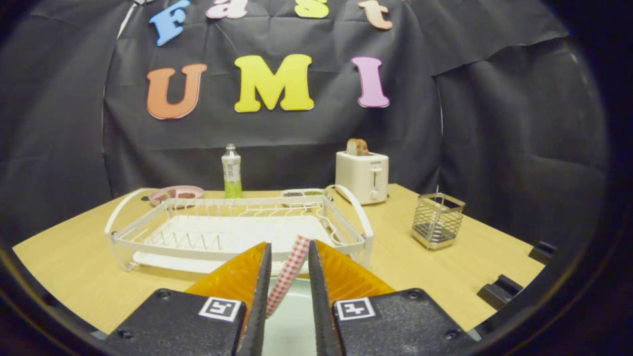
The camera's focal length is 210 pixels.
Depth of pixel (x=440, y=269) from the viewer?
The depth at pixel (x=440, y=269) is 28.4 cm.
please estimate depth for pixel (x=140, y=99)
In camera coordinates, pixel (x=140, y=99) has a depth of 68.4 cm.
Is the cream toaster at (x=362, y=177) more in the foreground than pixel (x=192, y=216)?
no
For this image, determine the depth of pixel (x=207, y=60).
From where the picture was taken, pixel (x=207, y=60) is about 73.9 cm away.
